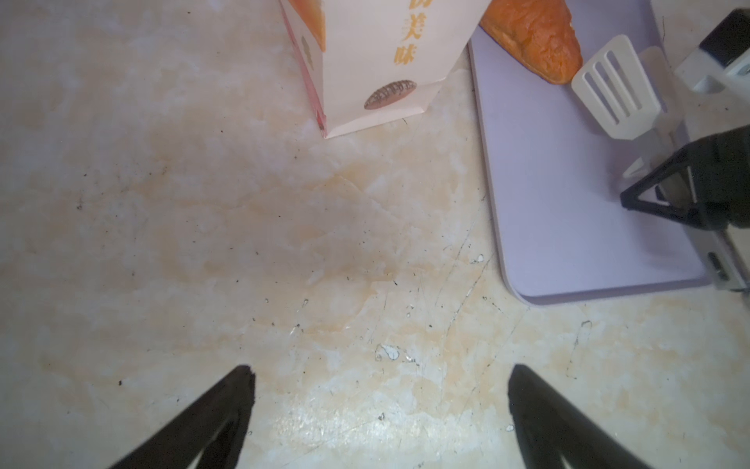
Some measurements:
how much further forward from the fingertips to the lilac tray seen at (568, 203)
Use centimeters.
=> Approx. 20.1 cm.
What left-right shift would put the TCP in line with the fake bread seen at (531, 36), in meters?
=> 0.162 m right.
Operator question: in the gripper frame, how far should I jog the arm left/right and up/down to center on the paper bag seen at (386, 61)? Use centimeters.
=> 0.6 cm right, 10.4 cm up.
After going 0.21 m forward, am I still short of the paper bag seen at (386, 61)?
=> Nope.
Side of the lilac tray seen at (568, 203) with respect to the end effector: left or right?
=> Right.
